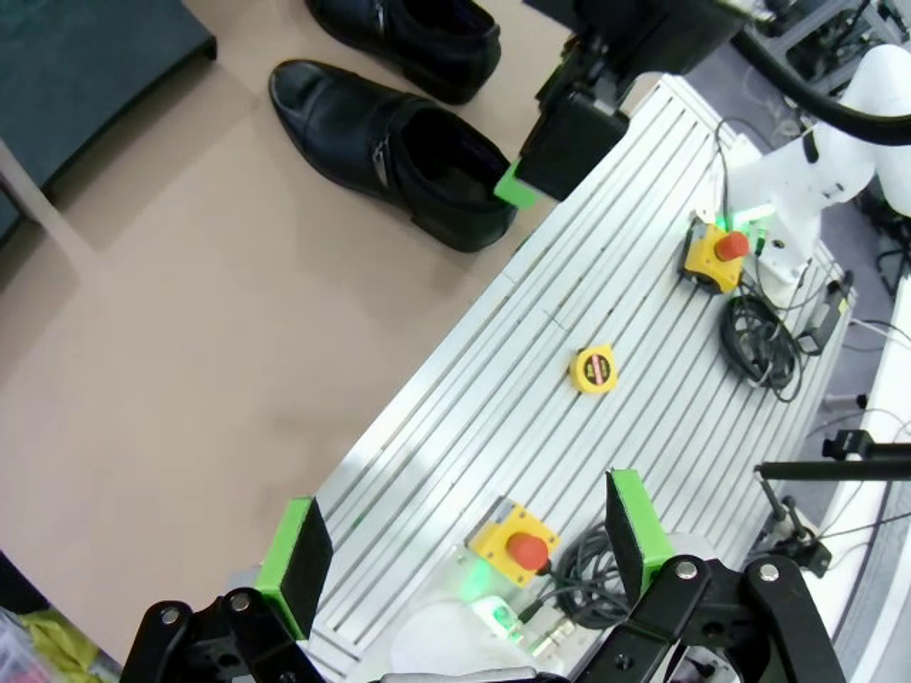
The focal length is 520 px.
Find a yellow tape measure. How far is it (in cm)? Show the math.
Pixel: (594, 370)
Endpoints: (588, 348), (596, 394)
Span in pixels = sqrt((596 - 588)**2 + (394 - 348)**2) = 47 px
Actual span ~ 5.9 cm
Distance from the camera = focal length * actual span / span in pixels = 520 * 5.9 / 47 = 65.3 cm
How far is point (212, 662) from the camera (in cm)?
8.6
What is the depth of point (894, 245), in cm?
209.6
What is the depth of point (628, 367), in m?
0.68
